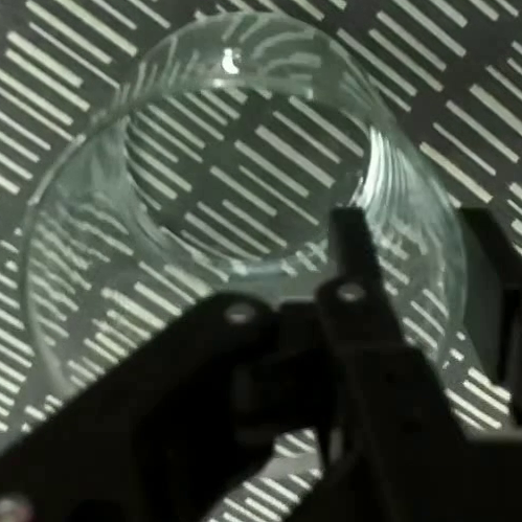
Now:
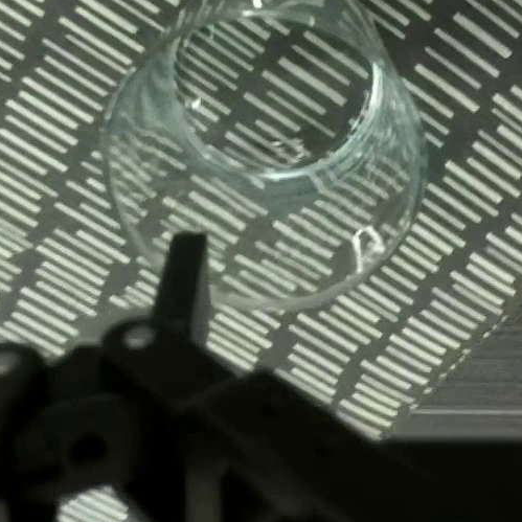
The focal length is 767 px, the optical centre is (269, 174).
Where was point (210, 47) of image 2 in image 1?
[173, 110]
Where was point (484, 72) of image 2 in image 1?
[502, 156]
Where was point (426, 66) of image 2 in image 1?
[432, 145]
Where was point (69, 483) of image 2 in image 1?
on the gripper
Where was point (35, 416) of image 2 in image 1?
on the gripper
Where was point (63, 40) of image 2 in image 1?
out of view
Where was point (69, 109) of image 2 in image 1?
out of view
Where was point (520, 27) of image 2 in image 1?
out of view
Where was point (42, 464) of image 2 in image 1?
on the gripper
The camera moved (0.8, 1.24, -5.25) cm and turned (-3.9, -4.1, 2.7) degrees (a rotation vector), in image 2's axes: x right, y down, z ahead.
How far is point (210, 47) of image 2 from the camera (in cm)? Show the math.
Same point in image 1: (173, 110)
Lens distortion: small
With the camera's turn undone = (173, 110) rotated by (3.9, 4.1, -2.7) degrees = (224, 61)
Shift in x = 224 − 210 = 14 px
Pixels from centre = 224 − 269 = -45 px
Depth = (focal length × move right − pixels from centre × move ahead) ÷ shift = (767 × 0.8 − (-45) × (-5.25)) ÷ 14 = (613.6 − 236.25) ÷ 14 = 377.35 ÷ 14 = 27.0 cm
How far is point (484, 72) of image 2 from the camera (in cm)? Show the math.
Same point in image 1: (502, 156)
Lens distortion: small
With the camera's turn undone = (502, 156) rotated by (3.9, 4.1, -2.7) degrees = (562, 90)
Shift in x = 562 − 484 = 78 px
Pixels from centre = 562 − 269 = 293 px
Depth = (focal length × move right − pixels from centre × move ahead) ÷ shift = (767 × 0.8 − 293 × (-5.25)) ÷ 78 = (613.6 − (-1538.25)) ÷ 78 = 2151.85 ÷ 78 = 27.6 cm
